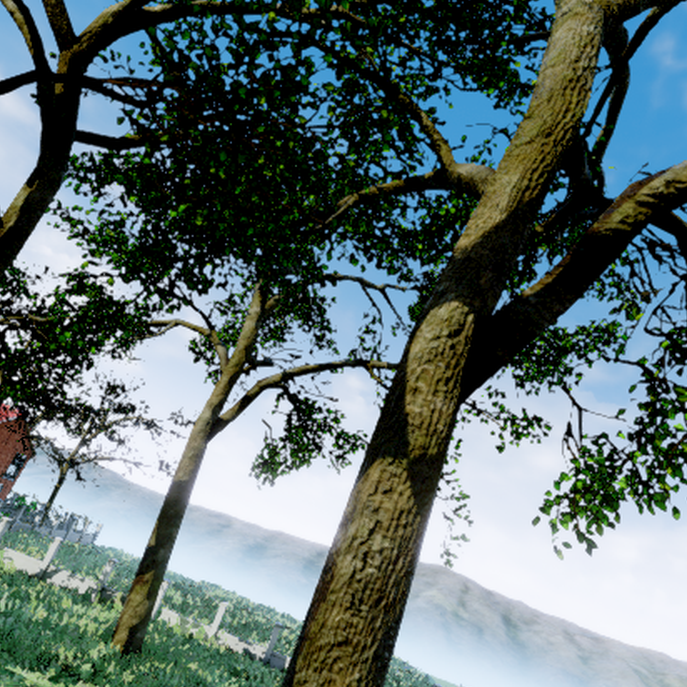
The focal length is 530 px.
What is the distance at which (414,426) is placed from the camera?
4.74 m

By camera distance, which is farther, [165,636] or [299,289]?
[165,636]

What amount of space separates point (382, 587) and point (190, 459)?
1987 cm

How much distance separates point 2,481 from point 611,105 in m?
57.1

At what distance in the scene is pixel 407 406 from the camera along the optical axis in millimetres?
4823

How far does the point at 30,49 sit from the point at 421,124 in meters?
8.94

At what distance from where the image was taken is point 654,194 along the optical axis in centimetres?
536

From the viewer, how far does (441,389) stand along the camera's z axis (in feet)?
15.9

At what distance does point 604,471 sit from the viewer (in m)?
9.64

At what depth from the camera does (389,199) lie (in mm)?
9952

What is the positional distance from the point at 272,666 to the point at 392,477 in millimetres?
27941

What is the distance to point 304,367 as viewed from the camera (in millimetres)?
24835

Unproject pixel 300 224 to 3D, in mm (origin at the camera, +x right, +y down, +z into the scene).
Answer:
(-1120, -3225, 14795)

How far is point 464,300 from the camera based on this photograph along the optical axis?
5.15 metres

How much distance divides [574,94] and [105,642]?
2364cm

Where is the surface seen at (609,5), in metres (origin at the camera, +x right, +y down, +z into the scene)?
(3.46, -4.35, 7.00)

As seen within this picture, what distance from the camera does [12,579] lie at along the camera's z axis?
2666 cm

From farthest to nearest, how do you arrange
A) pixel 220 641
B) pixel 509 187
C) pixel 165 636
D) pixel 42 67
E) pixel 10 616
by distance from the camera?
pixel 220 641
pixel 165 636
pixel 10 616
pixel 42 67
pixel 509 187

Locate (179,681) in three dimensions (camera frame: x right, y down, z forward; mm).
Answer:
(-5791, 12041, 18657)

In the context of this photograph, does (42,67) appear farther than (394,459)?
Yes

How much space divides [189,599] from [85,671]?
2363cm

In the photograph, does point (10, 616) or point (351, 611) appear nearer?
point (351, 611)

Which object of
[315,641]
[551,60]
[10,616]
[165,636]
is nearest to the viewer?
[315,641]
